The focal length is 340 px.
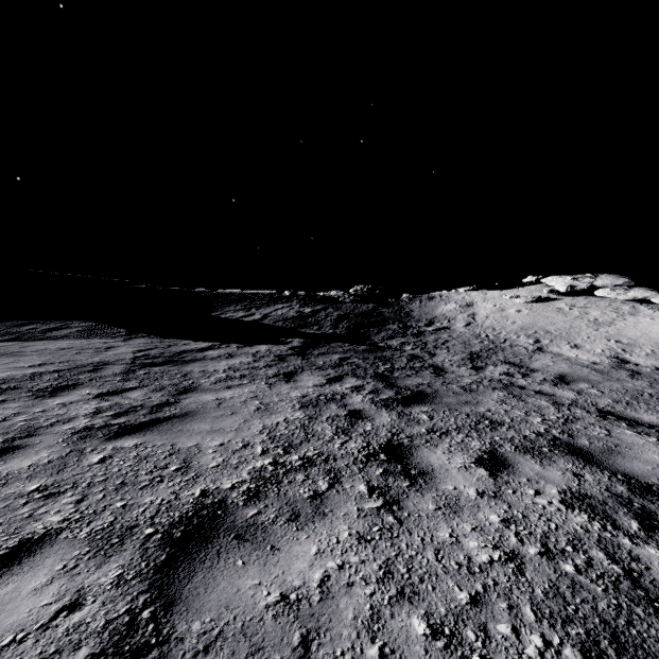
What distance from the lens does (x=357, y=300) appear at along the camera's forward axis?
19812 millimetres

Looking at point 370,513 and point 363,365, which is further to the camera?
point 363,365

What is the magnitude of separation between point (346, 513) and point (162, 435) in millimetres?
2562

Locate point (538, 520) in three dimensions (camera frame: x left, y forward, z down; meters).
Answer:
(-1.60, 2.60, 1.47)

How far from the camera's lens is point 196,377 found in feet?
23.1

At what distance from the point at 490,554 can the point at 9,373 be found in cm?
872

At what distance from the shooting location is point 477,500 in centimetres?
286

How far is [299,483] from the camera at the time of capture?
121 inches

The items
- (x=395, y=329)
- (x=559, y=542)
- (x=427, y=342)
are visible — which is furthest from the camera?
(x=395, y=329)

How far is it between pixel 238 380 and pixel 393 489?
15.3 ft

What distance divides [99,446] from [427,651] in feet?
12.1

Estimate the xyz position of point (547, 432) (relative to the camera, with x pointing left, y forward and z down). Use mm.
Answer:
(-2905, 4545, 1384)

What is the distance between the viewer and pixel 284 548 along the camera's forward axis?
2230 mm

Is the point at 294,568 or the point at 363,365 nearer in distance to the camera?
the point at 294,568

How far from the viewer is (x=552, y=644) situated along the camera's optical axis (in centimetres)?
162

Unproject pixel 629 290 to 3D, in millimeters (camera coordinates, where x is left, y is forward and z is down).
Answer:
(-12304, 14028, -1579)

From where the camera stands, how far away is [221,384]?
21.5 feet

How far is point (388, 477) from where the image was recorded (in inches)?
127

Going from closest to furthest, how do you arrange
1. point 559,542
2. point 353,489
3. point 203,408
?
point 559,542 → point 353,489 → point 203,408

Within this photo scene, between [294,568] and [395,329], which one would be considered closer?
[294,568]

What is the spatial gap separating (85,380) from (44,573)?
543 cm

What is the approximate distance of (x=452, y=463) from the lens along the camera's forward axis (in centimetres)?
355

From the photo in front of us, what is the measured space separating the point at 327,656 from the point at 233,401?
4.26m
